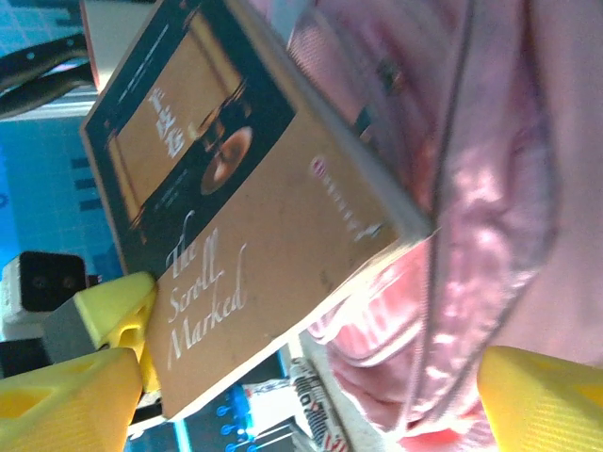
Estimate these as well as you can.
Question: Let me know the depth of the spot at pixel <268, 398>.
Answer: About 0.620 metres

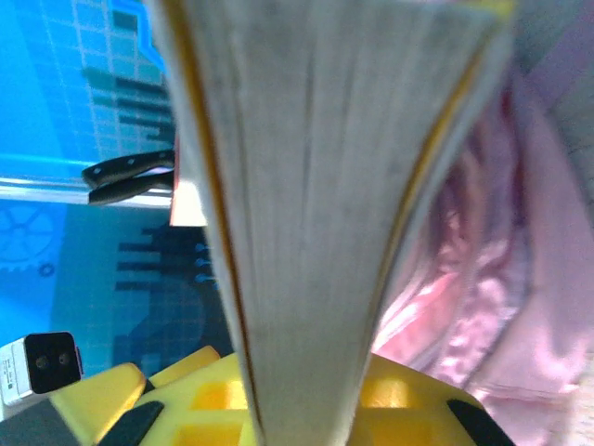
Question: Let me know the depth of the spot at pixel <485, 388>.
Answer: About 0.195 metres

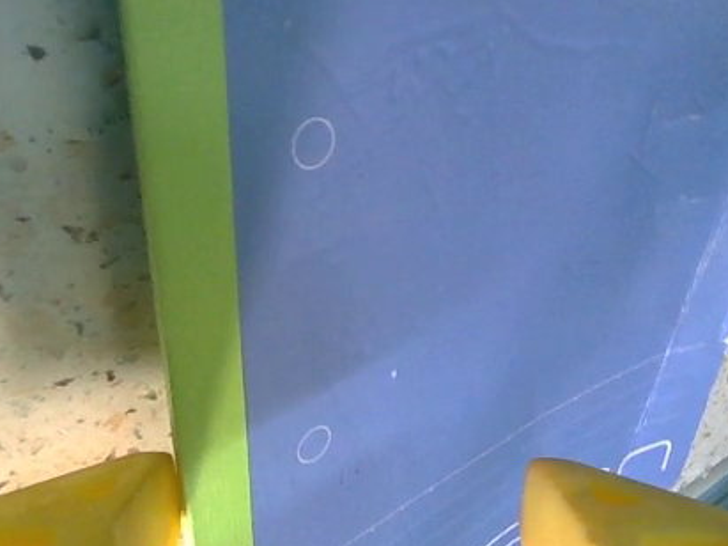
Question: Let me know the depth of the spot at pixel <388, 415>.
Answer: About 0.119 metres

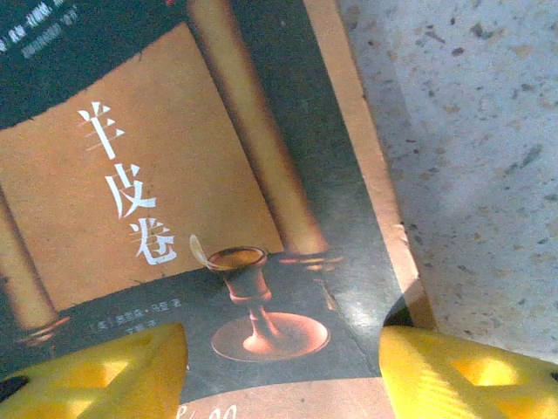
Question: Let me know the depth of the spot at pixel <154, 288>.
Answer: About 0.104 metres

